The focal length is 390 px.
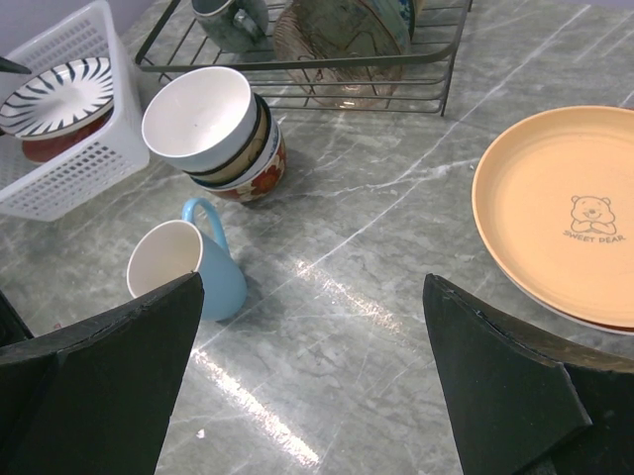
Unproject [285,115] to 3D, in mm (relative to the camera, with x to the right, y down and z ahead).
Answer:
(-53, -164, 532)

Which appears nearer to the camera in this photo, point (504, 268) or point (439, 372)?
point (439, 372)

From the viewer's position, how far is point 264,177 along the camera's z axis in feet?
1.393

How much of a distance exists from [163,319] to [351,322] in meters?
0.280

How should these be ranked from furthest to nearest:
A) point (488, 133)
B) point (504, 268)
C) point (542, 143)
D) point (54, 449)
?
point (488, 133)
point (542, 143)
point (504, 268)
point (54, 449)

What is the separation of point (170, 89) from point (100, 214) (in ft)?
0.844

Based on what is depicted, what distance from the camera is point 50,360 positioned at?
69mm

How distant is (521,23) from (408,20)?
0.160 metres

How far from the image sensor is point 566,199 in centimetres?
33.9

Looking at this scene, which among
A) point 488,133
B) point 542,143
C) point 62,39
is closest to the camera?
point 542,143

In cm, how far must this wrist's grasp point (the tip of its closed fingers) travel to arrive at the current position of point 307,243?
28.3

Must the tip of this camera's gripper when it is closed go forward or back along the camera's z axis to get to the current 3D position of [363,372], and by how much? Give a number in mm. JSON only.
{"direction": "forward", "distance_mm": 205}

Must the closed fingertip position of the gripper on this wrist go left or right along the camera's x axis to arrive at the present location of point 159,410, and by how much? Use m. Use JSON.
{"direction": "left", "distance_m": 0.043}

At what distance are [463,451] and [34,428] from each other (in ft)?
0.329

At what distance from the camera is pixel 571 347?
0.080 m

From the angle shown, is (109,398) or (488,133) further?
(488,133)

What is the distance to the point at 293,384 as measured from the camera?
0.370 metres

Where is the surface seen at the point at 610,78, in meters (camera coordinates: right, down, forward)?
(0.299, -0.164, 0.402)

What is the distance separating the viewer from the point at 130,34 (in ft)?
2.581

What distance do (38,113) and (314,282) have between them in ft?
1.766

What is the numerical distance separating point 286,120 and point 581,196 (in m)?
0.357

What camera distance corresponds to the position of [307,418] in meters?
0.352

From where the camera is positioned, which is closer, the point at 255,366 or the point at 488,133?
the point at 255,366

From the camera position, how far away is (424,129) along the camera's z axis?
0.449 m

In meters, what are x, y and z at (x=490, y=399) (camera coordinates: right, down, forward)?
(0.038, 0.038, 0.089)

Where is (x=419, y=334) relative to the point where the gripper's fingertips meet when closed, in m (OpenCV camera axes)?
(0.091, 0.072, 0.204)

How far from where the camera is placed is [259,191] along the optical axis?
1.435 ft
